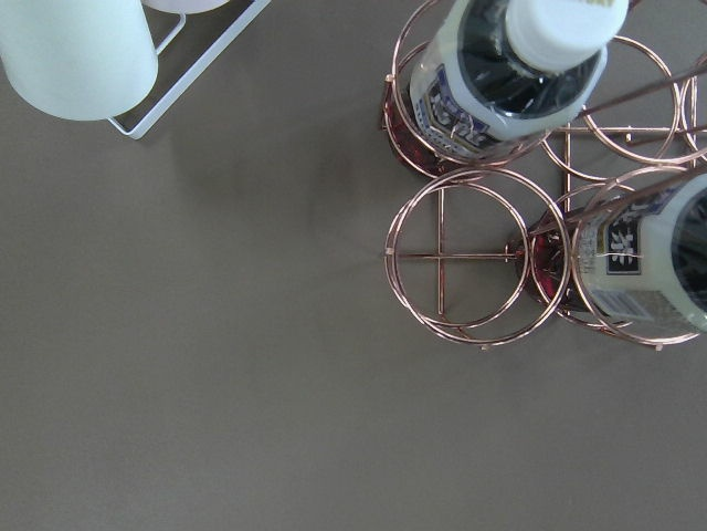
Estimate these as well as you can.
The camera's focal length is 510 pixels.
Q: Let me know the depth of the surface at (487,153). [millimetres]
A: Estimated at 265 millimetres.
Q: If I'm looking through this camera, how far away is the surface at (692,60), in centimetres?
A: About 35.8 centimetres.
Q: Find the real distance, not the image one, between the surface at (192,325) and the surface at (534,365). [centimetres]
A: roughly 24.3 centimetres
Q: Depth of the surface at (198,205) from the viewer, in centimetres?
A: Looks like 36.1 centimetres.
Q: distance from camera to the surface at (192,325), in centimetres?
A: Close to 36.3 centimetres.
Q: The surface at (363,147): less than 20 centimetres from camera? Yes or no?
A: no
